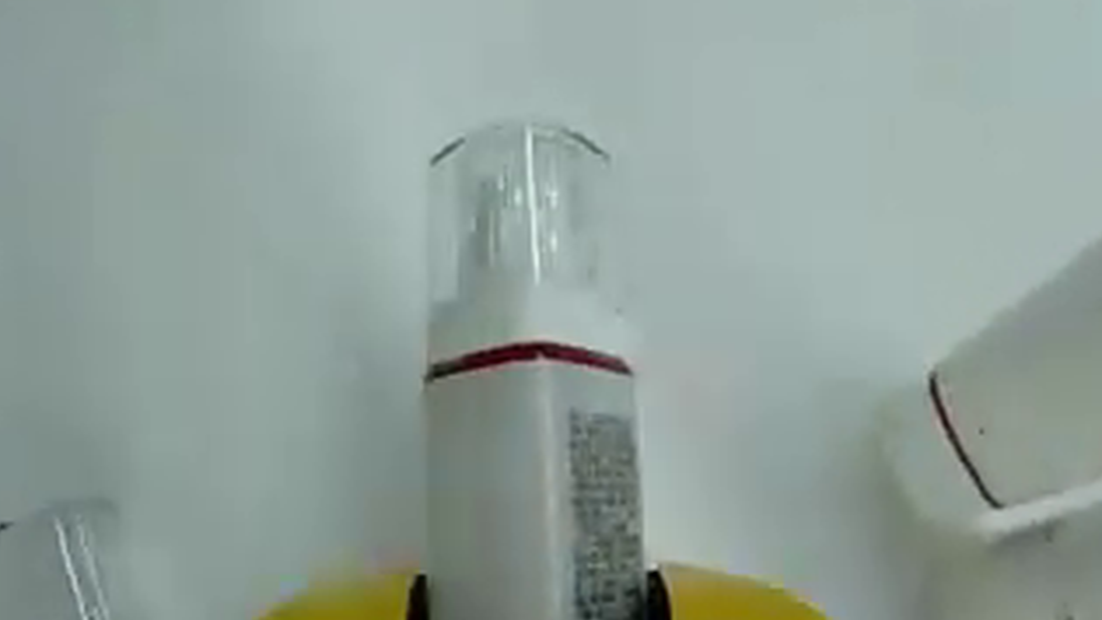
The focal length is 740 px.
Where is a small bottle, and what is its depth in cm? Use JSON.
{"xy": [537, 572], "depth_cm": 9.3}
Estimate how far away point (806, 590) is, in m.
0.165
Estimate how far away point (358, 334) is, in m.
0.177
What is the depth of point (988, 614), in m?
0.139
